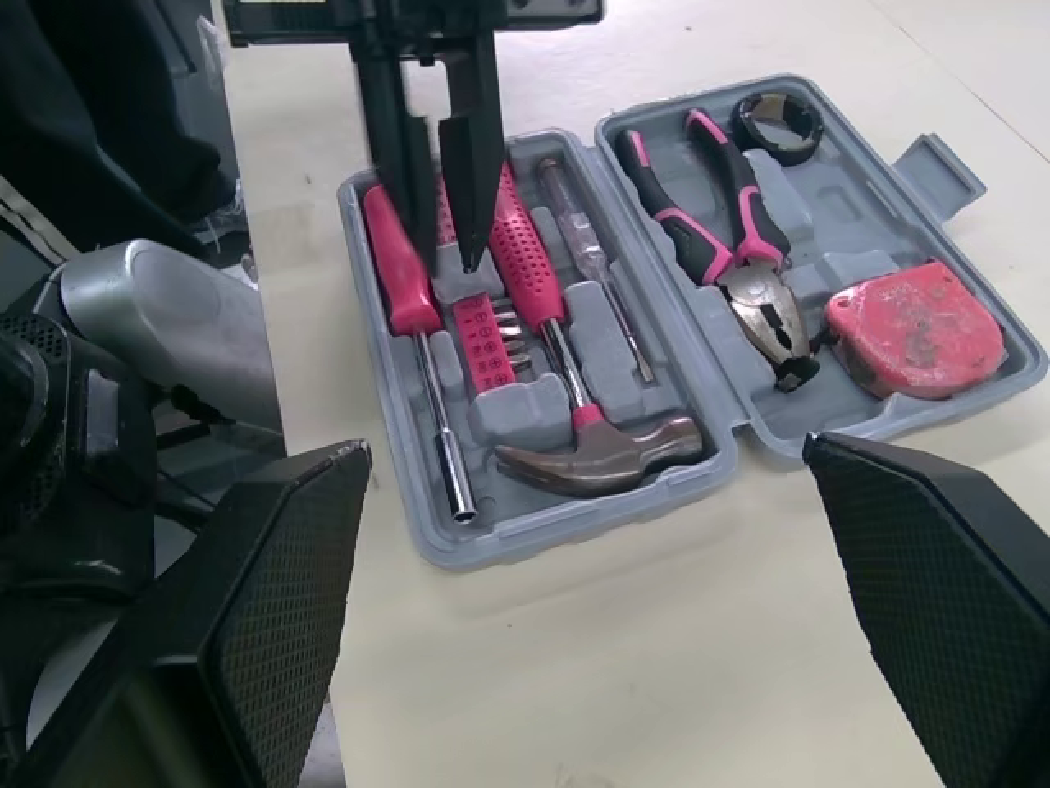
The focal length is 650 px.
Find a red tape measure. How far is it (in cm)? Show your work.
Location: (911, 329)
Endpoints: (843, 364), (983, 307)
Size in the image = sqrt((983 - 843)**2 + (364 - 307)**2) = 151 px
True size ~ 6.0 cm
Distance from the camera = focal length * true size / size in the image = 650 * 6.0 / 151 = 25.8 cm
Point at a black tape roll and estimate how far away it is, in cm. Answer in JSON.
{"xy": [775, 120], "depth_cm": 34.0}
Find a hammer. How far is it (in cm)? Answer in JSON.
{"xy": [604, 453], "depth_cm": 23.6}
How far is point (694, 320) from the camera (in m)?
0.267
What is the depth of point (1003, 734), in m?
0.062
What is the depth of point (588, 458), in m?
0.235
